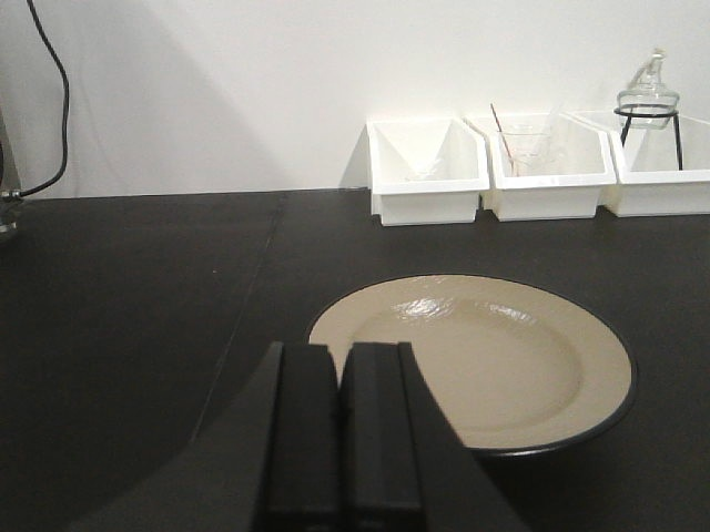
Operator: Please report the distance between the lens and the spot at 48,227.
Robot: 32.6 inches
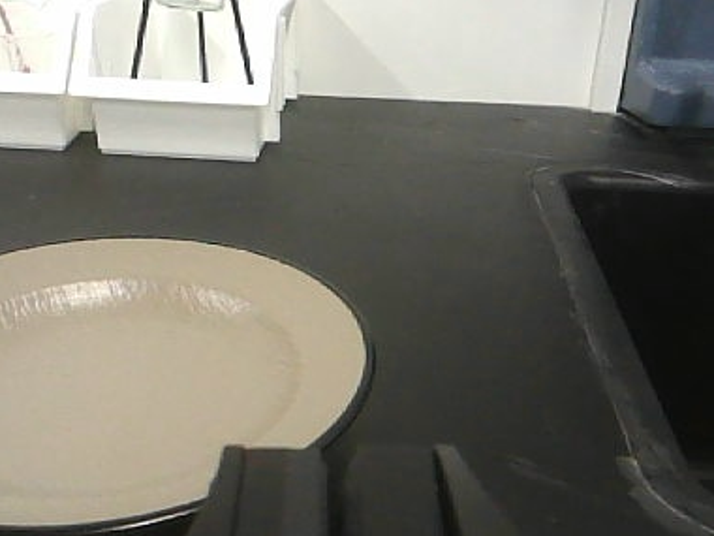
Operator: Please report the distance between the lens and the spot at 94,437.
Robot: 14.7 inches
